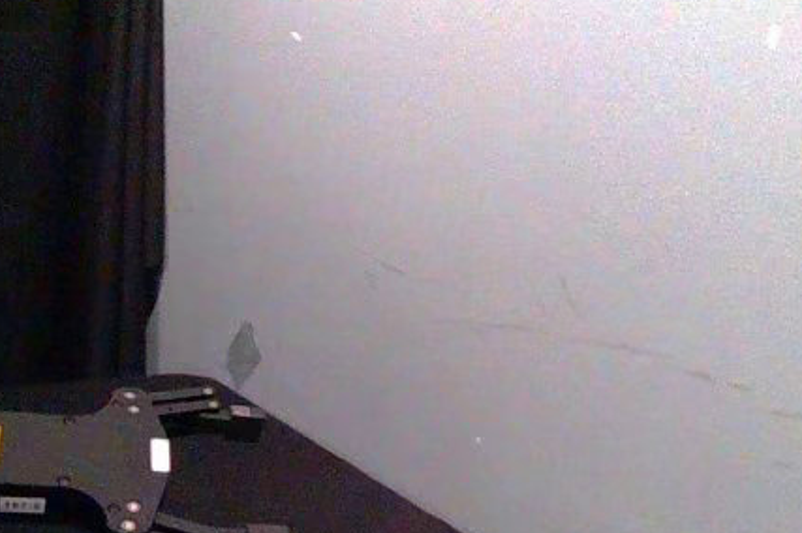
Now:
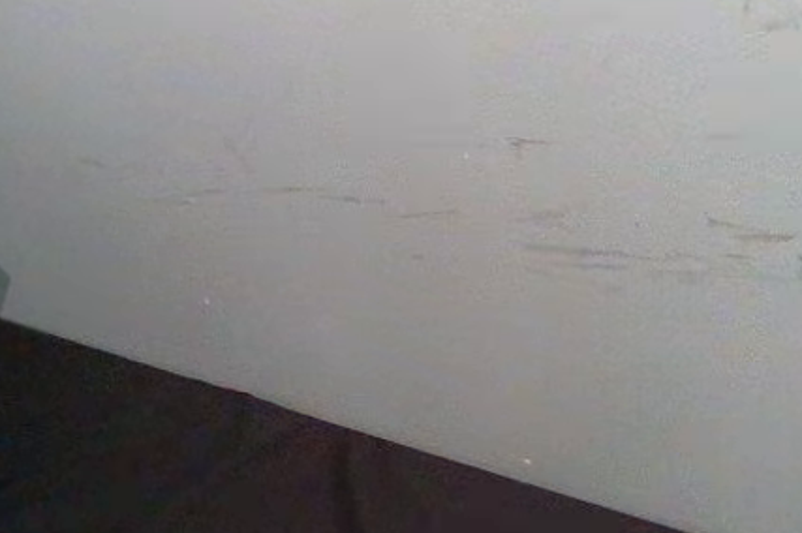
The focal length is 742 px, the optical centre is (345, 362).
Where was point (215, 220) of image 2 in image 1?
[516, 358]
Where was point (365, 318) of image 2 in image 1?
[681, 513]
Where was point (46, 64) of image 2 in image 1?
[371, 165]
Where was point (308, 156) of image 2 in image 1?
[660, 318]
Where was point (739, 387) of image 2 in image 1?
out of view
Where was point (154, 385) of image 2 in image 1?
[394, 513]
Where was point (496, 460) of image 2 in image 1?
out of view
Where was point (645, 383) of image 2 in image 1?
out of view
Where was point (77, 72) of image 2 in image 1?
[404, 178]
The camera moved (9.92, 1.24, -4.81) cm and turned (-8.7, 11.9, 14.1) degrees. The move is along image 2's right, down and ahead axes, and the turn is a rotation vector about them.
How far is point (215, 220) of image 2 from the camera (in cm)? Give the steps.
In image 1: (516, 358)
Lens distortion: small
Without the rotation = (516, 358) rotated by (8.7, -11.9, -14.1) degrees = (342, 224)
Disparity in x = 342 − 215 = 127 px
Pixels from centre = 342 − 345 = -3 px
Depth = (focal length × move right − pixels from centre × move ahead) / disparity = (742 × 9.92 − (-3) × (-4.81)) / 127 = (7360.64 − 14.43) / 127 = 7346.21 / 127 = 57.8 cm
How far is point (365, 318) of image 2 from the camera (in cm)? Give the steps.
In image 1: (681, 513)
Lens distortion: small
Without the rotation = (681, 513) rotated by (8.7, -11.9, -14.1) degrees = (518, 332)
Disparity in x = 518 − 365 = 153 px
Pixels from centre = 518 − 345 = 173 px
Depth = (focal length × move right − pixels from centre × move ahead) / disparity = (742 × 9.92 − 173 × (-4.81)) / 153 = (7360.64 − (-832.13)) / 153 = 8192.77 / 153 = 53.5 cm
